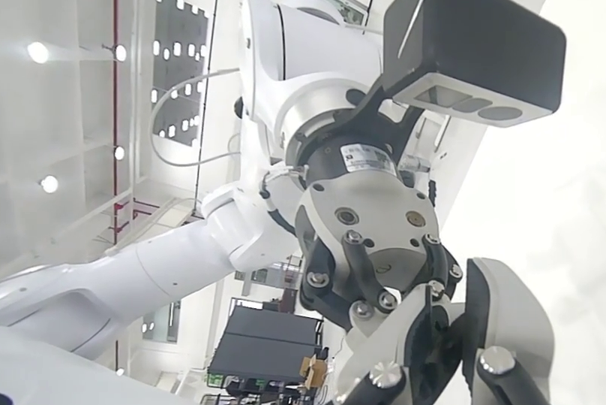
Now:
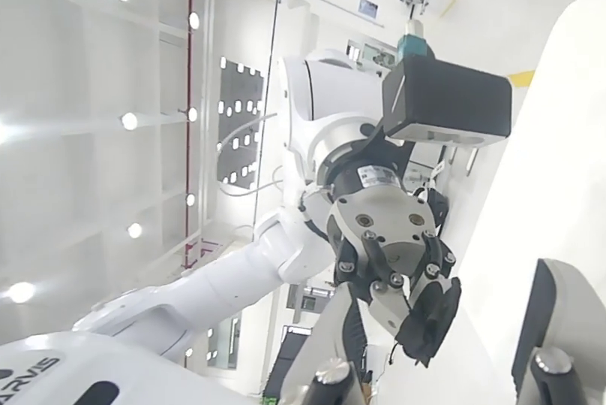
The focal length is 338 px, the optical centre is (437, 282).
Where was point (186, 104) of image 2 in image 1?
[112, 39]
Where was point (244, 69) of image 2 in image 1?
[184, 6]
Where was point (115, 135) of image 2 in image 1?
[20, 67]
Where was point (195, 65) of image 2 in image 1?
out of view
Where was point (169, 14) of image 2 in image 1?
out of view
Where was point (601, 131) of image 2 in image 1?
[599, 120]
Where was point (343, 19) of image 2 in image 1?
out of view
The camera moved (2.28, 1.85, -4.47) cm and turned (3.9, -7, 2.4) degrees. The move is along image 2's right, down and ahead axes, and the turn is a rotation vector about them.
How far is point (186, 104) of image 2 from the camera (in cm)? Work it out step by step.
In image 1: (112, 39)
Lens distortion: small
Without the rotation = (112, 39) rotated by (-3.9, 7, -2.4) degrees = (186, 105)
Parallax in y = 105 - 104 = 1 px, too small to triangulate
Depth ≈ 731.3 cm
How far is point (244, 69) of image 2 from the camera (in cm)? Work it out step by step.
In image 1: (184, 6)
Lens distortion: small
Without the rotation = (184, 6) rotated by (-3.9, 7, -2.4) degrees = (244, 70)
Parallax in y = 70 - 69 = 1 px, too small to triangulate
Depth ≈ 716.5 cm
